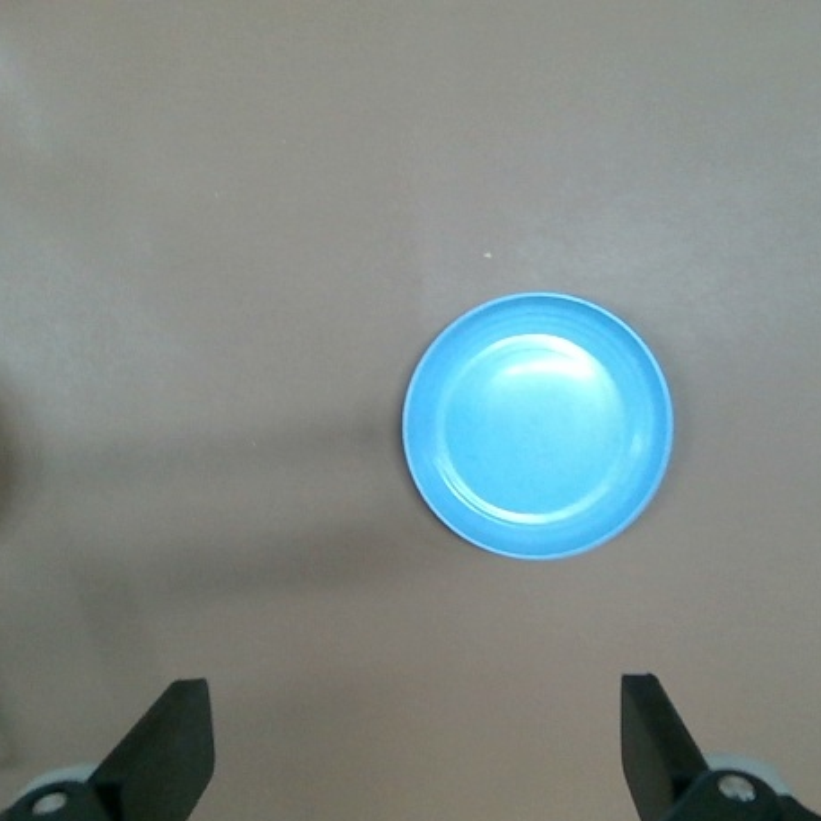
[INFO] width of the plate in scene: 7.9 in.
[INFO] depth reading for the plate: 20.8 in.
